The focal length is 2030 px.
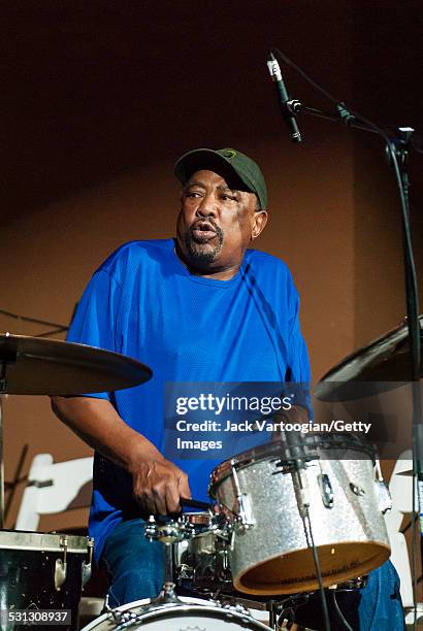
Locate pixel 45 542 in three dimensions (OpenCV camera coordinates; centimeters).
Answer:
(-36, 50, 446)

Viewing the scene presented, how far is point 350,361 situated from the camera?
4336 millimetres

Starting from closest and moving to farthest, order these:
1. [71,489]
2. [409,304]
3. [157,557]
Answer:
[409,304], [157,557], [71,489]

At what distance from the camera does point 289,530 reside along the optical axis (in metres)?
4.07

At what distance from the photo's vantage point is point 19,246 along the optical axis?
7.45m

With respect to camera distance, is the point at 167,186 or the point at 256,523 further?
the point at 167,186

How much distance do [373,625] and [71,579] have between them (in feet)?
2.32

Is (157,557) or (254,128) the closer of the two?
(157,557)

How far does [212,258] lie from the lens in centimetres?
586

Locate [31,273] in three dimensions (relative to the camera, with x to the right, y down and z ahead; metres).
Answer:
(-0.66, -0.15, 7.41)

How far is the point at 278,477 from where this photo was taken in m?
4.15

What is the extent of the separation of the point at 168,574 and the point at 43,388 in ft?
2.72

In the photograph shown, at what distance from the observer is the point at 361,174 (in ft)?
25.2

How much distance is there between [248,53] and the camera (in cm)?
766

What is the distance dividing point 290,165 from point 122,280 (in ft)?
7.03

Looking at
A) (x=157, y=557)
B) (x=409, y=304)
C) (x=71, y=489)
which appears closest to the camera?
(x=409, y=304)

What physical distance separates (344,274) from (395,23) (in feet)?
3.35

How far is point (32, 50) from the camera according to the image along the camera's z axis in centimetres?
749

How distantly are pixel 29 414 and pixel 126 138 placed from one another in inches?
44.3

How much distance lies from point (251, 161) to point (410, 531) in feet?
5.82

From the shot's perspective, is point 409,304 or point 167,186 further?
point 167,186

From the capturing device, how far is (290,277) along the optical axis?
6.33m

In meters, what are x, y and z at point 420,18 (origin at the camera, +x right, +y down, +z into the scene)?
(0.80, -1.14, 7.75)
